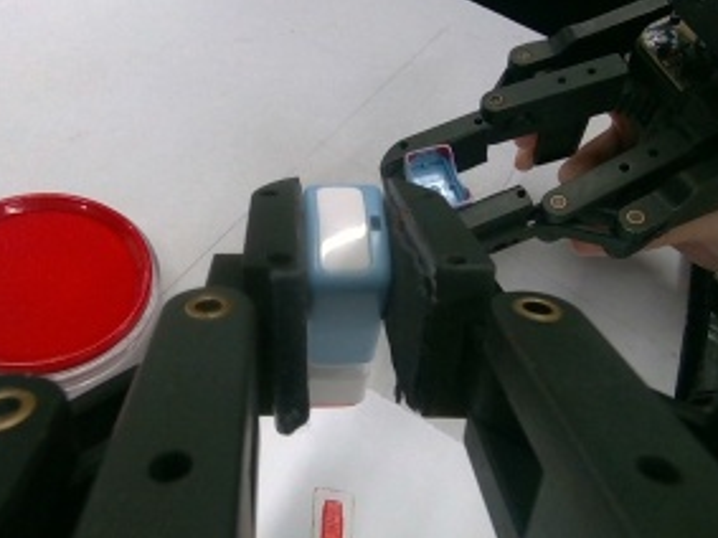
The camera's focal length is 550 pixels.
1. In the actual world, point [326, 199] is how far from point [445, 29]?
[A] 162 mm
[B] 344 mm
[B]
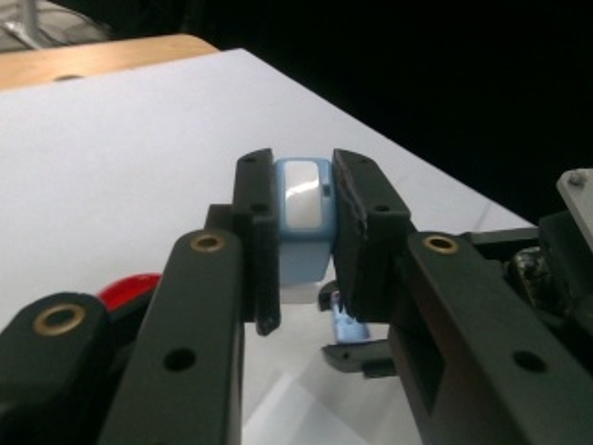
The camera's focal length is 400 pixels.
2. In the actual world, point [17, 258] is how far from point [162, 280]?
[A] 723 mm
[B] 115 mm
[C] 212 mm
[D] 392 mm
[C]
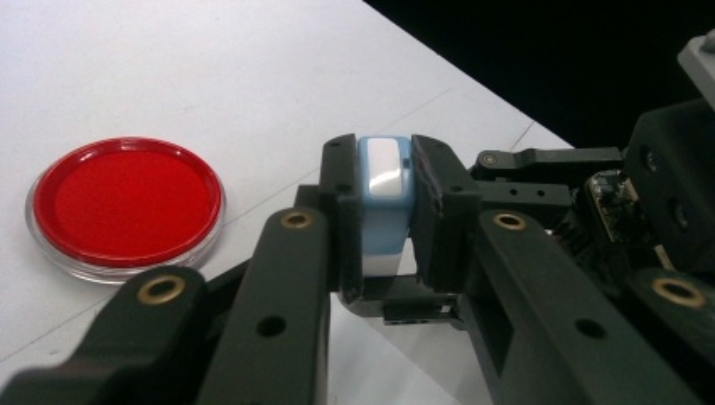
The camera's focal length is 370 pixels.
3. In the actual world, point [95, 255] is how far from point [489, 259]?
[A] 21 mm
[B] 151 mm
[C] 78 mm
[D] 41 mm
[B]
